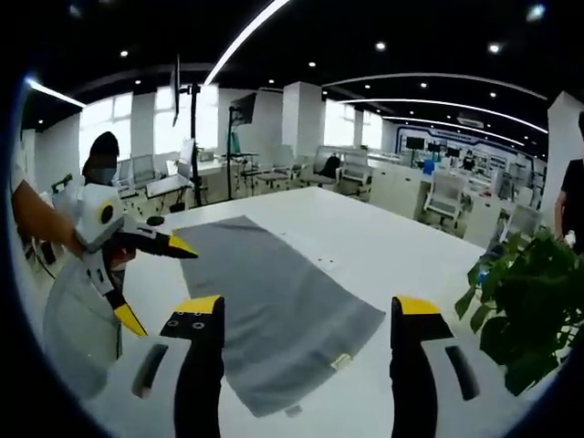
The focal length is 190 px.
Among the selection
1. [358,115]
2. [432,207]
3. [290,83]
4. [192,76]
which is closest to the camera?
[432,207]

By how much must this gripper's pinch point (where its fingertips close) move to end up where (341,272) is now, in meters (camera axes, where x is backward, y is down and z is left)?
(-0.389, 0.111, -0.099)

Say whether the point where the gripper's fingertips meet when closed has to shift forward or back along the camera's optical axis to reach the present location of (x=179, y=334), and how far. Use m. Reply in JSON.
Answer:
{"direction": "back", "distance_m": 0.073}

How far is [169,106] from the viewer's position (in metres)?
3.358

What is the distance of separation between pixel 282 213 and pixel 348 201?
41.8 centimetres

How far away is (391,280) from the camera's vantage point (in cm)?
47.4

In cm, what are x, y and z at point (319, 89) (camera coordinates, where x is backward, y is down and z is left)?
(-419.6, -313.5, -44.3)

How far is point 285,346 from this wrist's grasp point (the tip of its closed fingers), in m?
0.261

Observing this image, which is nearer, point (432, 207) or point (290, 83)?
point (432, 207)

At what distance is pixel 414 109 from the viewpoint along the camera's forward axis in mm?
5014

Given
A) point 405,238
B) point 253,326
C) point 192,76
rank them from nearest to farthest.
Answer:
point 253,326
point 405,238
point 192,76

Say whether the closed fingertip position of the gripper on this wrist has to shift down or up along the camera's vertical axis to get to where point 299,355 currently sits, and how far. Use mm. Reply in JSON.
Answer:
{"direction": "down", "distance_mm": 202}

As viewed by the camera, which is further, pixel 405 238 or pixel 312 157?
pixel 312 157

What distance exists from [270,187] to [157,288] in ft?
10.587

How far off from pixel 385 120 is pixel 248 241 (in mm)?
6776

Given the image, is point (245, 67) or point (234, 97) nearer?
point (245, 67)

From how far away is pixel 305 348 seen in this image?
0.296 m

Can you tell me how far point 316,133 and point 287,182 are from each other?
5.163 feet

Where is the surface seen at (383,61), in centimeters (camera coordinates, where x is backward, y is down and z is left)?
(-261.0, -290.6, -155.8)

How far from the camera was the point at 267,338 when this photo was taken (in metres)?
0.313

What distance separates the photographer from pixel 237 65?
3086 mm

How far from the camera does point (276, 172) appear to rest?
11.514 feet

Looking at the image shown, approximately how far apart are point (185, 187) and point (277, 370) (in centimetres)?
96.8

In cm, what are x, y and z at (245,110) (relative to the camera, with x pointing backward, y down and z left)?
(-187.2, -113.7, 63.8)

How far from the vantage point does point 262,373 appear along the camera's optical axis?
9.38 inches

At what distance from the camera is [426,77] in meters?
2.621

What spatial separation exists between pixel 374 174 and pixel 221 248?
2.634 m
